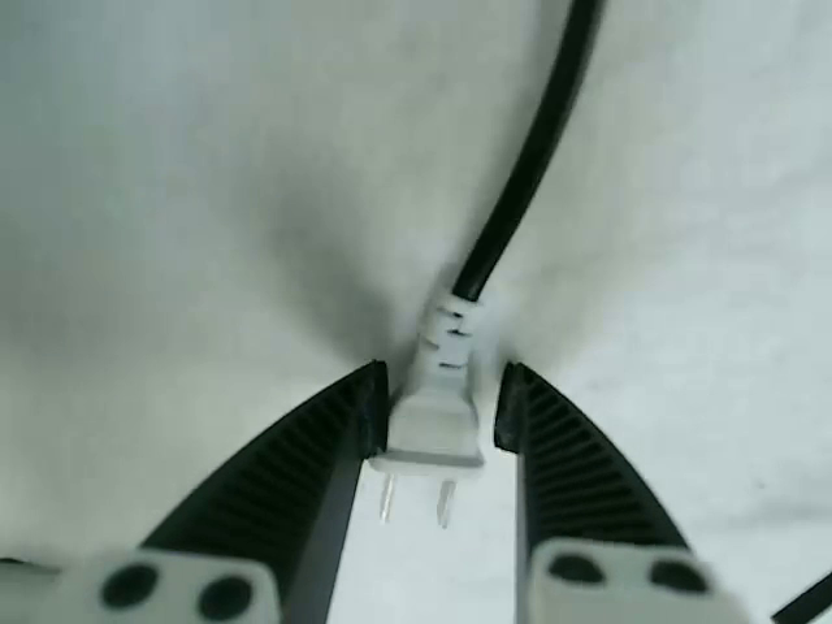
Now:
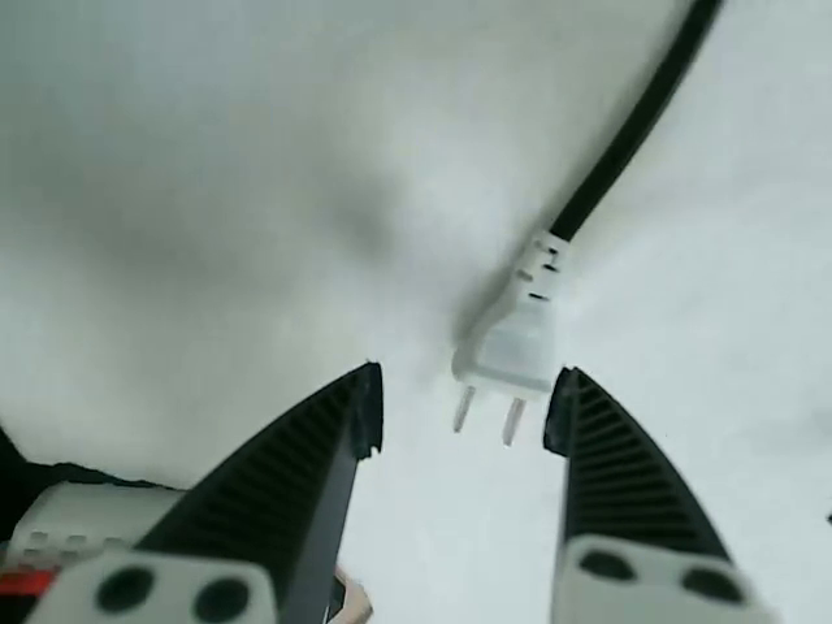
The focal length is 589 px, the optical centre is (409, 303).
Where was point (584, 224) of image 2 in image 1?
[489, 280]
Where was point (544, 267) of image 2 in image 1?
[450, 332]
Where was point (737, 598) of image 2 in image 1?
on the gripper
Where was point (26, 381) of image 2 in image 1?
out of view
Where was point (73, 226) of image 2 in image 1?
out of view
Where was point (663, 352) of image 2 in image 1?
hidden
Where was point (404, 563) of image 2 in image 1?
out of view
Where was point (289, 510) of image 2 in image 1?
on the gripper
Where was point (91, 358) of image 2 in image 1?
out of view
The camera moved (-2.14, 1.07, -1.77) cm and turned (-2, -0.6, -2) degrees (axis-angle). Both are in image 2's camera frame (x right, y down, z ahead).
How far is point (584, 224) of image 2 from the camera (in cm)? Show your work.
Match in image 1: (489, 280)
Lens distortion: small
Corrected for the turn = (489, 280) rotated by (2, 0.6, 2) degrees = (497, 262)
Parallax in x = 497 - 584 = -87 px
Pixels from centre = 497 - 409 = 88 px
Depth = (focal length · move right - pixels from centre · move ahead) / parallax = (589 · (-2.14) - 88 · (-1.77)) / (-87) = (-1260.46 - (-155.76)) / (-87) = -1104.7 / (-87) = 12.7 cm
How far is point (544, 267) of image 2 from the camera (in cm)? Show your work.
Match in image 1: (450, 332)
Lens distortion: small
Corrected for the turn = (450, 332) rotated by (2, 0.6, 2) degrees = (455, 313)
Parallax in x = 455 - 544 = -89 px
Pixels from centre = 455 - 409 = 46 px
Depth = (focal length · move right - pixels from centre · move ahead) / parallax = (589 · (-2.14) - 46 · (-1.77)) / (-89) = (-1260.46 - (-81.42)) / (-89) = -1179.04 / (-89) = 13.2 cm
